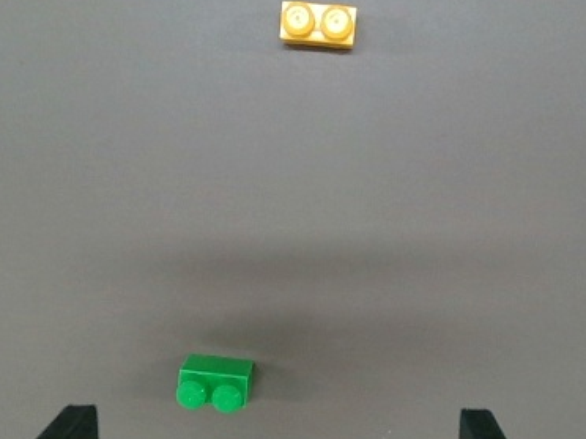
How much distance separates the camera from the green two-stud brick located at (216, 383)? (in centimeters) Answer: Approximately 54.5 centimeters
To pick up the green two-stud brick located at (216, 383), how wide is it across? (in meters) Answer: Approximately 0.063 meters
